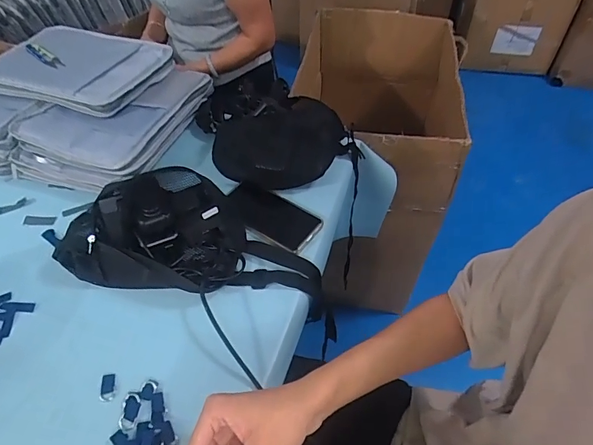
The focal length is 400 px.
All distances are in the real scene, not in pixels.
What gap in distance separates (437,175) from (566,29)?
182.5 centimetres

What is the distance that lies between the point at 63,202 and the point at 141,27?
0.821 metres

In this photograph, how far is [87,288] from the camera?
1.840 feet

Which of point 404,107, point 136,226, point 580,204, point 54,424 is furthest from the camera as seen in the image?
point 404,107

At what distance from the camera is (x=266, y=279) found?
22.07 inches

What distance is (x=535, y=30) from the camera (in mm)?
2042

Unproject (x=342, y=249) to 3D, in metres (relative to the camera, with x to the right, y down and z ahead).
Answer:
(0.122, 0.073, 1.083)

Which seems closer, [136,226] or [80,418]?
[80,418]

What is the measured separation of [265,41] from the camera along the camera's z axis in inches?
42.61

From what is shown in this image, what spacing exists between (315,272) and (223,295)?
0.135m

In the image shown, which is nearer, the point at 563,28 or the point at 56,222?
the point at 56,222

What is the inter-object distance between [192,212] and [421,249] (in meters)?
0.730

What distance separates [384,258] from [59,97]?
2.763 feet

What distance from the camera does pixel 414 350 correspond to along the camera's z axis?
446 millimetres

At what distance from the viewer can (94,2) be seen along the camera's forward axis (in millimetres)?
1393

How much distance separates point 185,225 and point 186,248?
34mm

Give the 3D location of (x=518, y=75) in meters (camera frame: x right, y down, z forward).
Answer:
(1.292, -0.854, 2.344)

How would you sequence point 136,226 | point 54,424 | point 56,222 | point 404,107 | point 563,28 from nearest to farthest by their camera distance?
point 54,424 → point 136,226 → point 56,222 → point 404,107 → point 563,28

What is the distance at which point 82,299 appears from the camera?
55.2 cm

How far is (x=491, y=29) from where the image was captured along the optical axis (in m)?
2.075

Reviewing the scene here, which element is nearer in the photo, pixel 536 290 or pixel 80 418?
pixel 536 290

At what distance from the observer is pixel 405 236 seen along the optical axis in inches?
41.07

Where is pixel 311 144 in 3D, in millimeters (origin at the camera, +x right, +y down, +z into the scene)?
(24, -131, 679)
